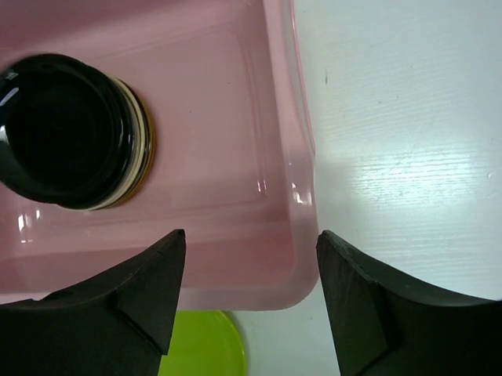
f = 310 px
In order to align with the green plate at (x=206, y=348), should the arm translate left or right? Left
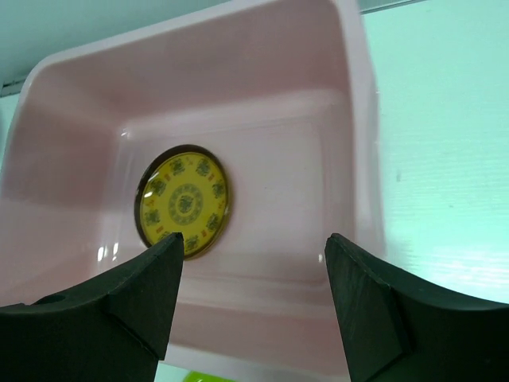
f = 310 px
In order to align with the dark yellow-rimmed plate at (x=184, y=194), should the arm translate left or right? Left
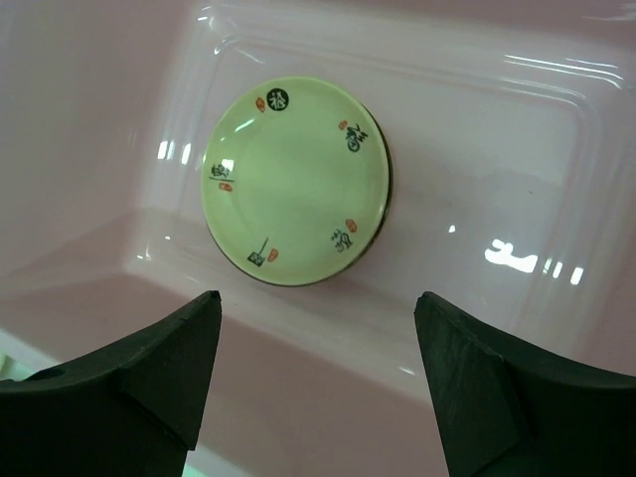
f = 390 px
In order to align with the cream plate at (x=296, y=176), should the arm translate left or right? Left
